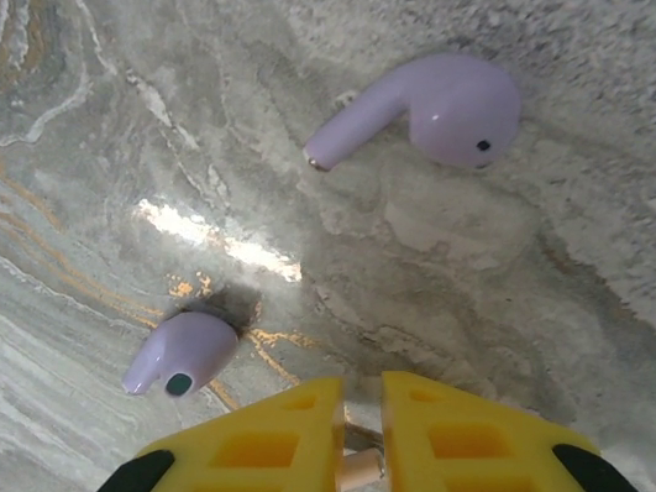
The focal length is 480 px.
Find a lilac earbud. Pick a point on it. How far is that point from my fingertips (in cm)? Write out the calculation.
Where the fingertips would meet: pixel (362, 395), depth ≈ 9.4 cm
Lilac earbud: pixel (462, 101), depth ≈ 6.5 cm
Forward = object depth - fingertip depth = 6.5 - 9.4 = -2.9 cm
Right of the fingertips ≈ 1.3 cm
Down from the fingertips ≈ -5.0 cm
Total distance = √(forward² + right² + down²) = √((-2.9)² + 1.3² + (-5.0)²) = 5.9 cm
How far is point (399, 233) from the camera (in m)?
0.084
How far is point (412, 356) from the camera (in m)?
0.092
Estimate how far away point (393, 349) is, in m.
0.092
